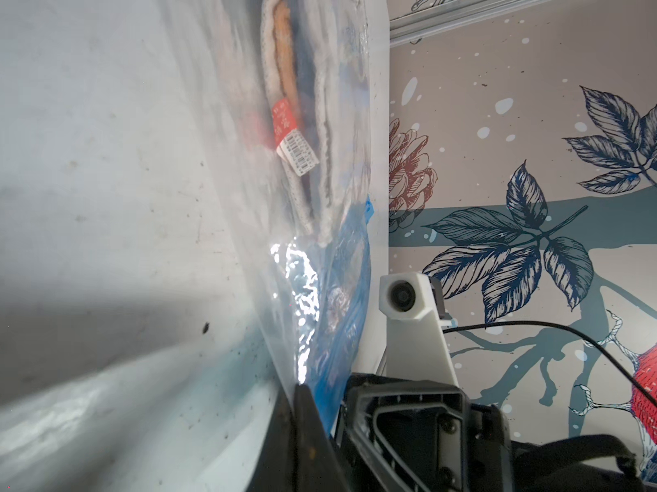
Query: Is the gripper pointing at the red tag tightly enough, meaning within 1 inch? True or false?
Result: false
Query: Tell me whether the jaws would still fall short of the red tag once pushed 1.5 inches along their axis. True or false?
Result: true
